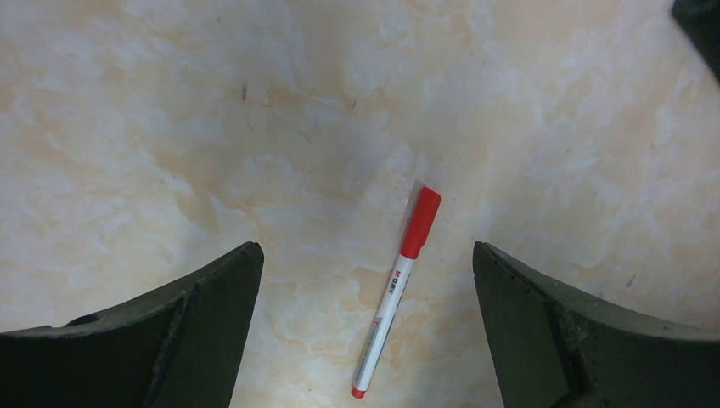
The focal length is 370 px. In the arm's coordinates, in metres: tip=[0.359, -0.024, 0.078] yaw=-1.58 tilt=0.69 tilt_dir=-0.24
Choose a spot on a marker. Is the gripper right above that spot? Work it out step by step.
Marker: pixel (428, 200)
Spot straight below the gripper: (345, 216)
Error right in the image ≈ 0.046 m
Error up in the image ≈ 0.009 m
Image right, in the arm's axes = (cos(yaw), sin(yaw)) = (cos(-1.58), sin(-1.58)) = (-0.009, -1.000)
Image up, in the arm's axes = (-sin(yaw), cos(yaw)) = (1.000, -0.009)
Move = error right * image right + error up * image up = 0.046 * (-0.009, -1.000) + 0.009 * (1.000, -0.009) = (0.009, -0.046) m
Goal = tip + move = (0.359, -0.024) + (0.009, -0.046) = (0.368, -0.070) m
Distance to move = sqrt(0.009^2 + (-0.046)^2) = 0.047 m
Lined up (within 0.02 m)? 0.047 >= 0.02, so no
